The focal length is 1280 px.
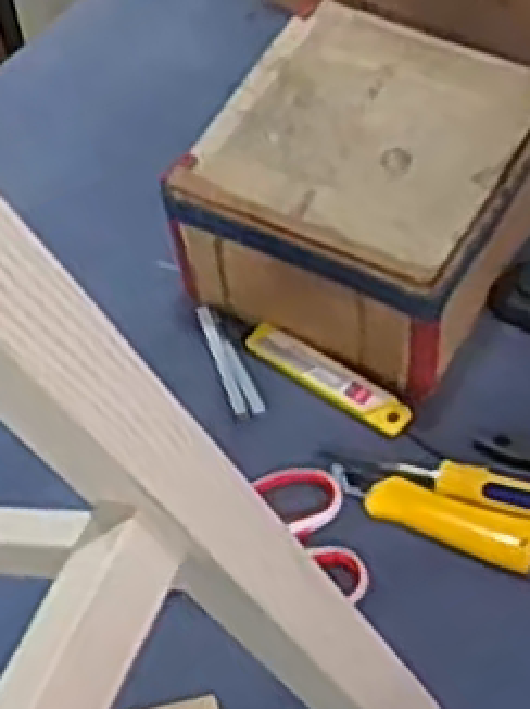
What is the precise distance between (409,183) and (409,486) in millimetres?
209

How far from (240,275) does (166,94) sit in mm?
290

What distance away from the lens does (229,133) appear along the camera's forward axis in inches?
35.45

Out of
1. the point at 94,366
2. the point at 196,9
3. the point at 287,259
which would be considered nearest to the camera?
the point at 94,366

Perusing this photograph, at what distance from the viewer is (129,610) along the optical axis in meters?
0.424

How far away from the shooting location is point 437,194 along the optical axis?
88.4 cm

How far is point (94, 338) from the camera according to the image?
401 mm

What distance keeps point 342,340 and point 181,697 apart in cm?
27.7

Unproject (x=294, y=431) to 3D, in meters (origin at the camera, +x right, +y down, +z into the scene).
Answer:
(0.021, 0.056, 0.920)

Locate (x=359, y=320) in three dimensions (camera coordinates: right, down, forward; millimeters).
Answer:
(66, -23, 893)

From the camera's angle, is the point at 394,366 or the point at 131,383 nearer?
the point at 131,383

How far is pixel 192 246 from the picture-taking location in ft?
3.054

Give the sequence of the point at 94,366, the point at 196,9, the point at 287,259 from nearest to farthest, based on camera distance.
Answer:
the point at 94,366 → the point at 287,259 → the point at 196,9

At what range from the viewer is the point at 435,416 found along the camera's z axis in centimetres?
96.1

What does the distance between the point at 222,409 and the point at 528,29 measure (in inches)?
15.71

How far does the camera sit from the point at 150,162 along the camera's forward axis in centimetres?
110.2

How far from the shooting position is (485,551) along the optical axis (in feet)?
2.777

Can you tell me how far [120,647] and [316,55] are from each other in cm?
61.5

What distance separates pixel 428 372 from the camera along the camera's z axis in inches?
35.29

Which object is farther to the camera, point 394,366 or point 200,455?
point 394,366

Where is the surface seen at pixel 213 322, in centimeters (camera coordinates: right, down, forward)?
(-3.8, -2.3, 96.4)

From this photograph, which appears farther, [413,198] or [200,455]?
[413,198]

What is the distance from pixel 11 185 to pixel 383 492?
1.600 ft
